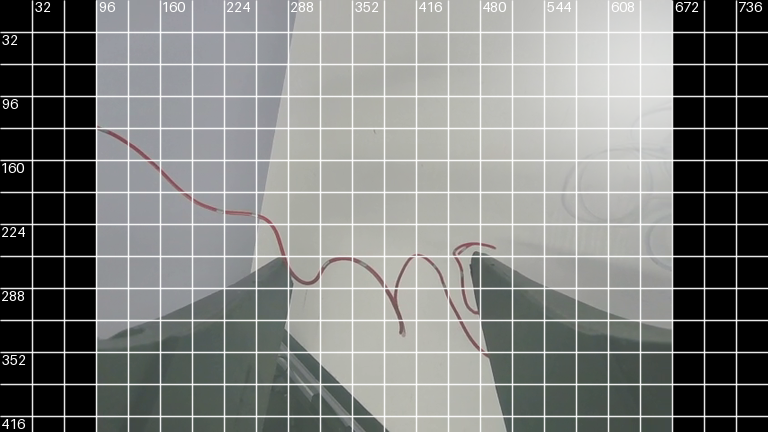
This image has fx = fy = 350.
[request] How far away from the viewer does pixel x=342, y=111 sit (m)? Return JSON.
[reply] {"result_m": 0.436}
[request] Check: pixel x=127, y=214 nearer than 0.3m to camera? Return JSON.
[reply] {"result": false}
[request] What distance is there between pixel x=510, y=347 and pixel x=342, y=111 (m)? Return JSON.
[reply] {"result_m": 0.384}
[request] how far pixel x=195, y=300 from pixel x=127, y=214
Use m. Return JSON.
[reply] {"result_m": 0.189}
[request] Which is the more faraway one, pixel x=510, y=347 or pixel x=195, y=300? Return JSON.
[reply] {"result": "pixel x=195, y=300"}
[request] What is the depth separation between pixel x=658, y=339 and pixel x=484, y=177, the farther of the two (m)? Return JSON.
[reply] {"result_m": 0.206}
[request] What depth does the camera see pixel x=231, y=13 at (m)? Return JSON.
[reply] {"result_m": 0.598}
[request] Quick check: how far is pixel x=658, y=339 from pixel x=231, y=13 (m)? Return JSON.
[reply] {"result_m": 0.728}
